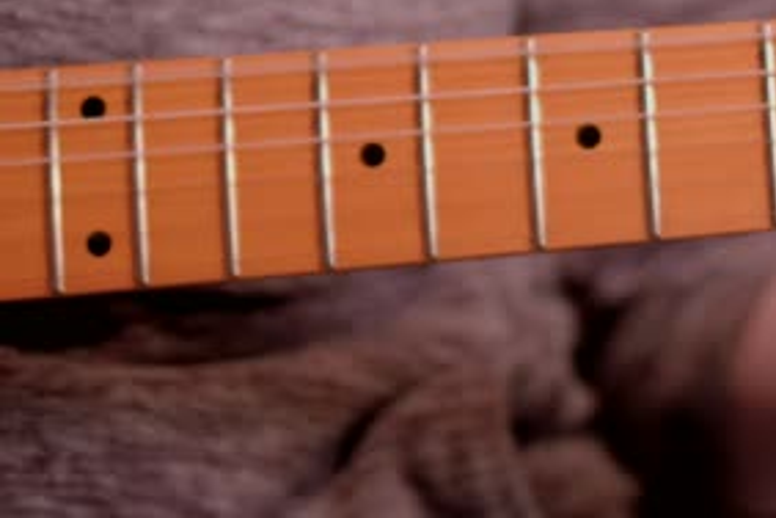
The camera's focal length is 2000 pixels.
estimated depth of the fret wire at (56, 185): 45.6 centimeters
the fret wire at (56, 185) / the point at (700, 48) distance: 15.1 centimeters
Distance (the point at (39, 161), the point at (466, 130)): 9.8 centimeters
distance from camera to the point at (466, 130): 45.8 centimeters
